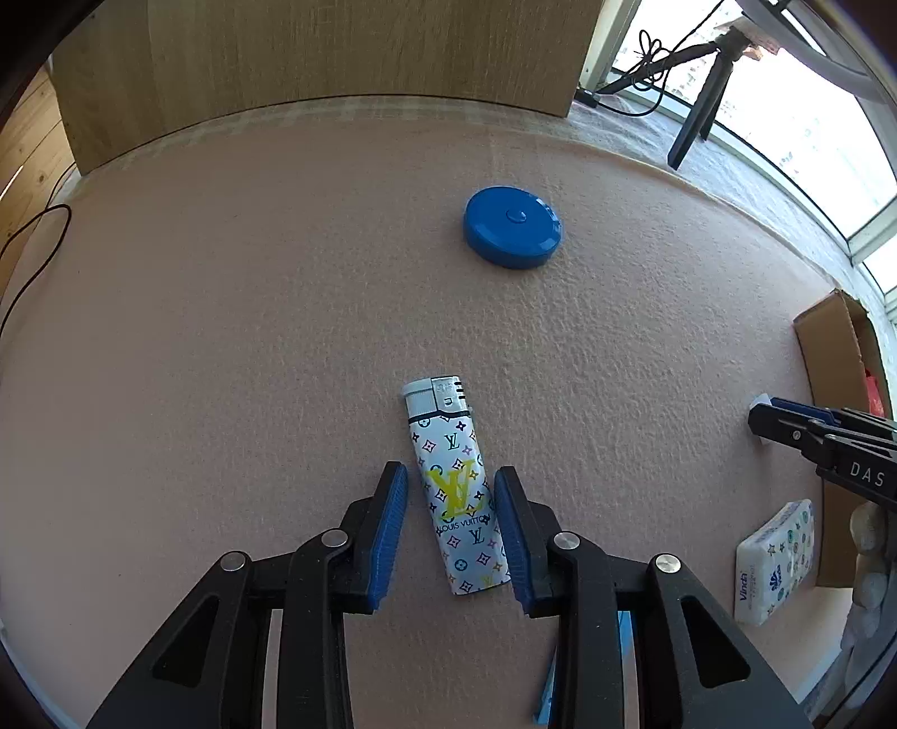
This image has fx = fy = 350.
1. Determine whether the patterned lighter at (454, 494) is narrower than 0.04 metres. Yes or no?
yes
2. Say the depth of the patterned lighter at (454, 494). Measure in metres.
approximately 0.117 metres
